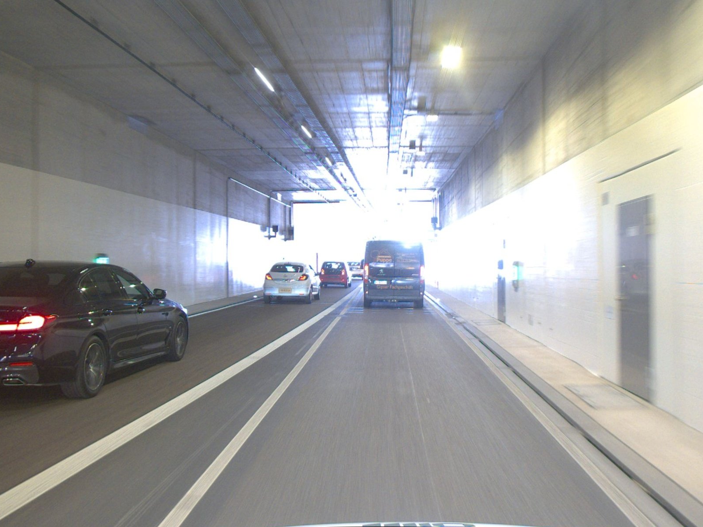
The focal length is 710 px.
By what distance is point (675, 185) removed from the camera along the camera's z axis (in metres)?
7.10

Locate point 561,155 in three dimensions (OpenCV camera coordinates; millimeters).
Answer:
(3521, -1729, 11766)

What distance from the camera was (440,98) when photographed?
16109 mm

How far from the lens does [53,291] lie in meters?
7.43

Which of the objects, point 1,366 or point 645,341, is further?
point 645,341

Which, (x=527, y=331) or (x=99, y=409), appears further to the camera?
(x=527, y=331)

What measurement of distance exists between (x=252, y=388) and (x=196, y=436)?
7.48 feet

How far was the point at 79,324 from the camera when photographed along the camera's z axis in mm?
7605

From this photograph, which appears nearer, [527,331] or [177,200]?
[527,331]

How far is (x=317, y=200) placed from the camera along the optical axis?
144ft

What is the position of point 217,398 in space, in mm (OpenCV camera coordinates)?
(-1554, 1495, 8322)

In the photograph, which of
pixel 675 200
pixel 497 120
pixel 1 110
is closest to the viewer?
pixel 675 200

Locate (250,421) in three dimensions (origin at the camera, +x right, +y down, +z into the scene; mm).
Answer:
(-1005, 1500, 7100)

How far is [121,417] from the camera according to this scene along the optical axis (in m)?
7.27

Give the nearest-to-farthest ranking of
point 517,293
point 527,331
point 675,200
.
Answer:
point 675,200 → point 527,331 → point 517,293

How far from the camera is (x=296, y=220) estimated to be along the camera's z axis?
4641 centimetres

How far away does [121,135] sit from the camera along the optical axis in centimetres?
1773

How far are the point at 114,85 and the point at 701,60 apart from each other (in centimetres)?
1176

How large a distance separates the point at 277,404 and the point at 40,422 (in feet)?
7.80

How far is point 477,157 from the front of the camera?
74.1ft

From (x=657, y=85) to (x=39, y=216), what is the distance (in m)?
11.3

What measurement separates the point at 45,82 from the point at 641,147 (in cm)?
1128

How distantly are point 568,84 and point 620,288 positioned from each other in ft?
12.7
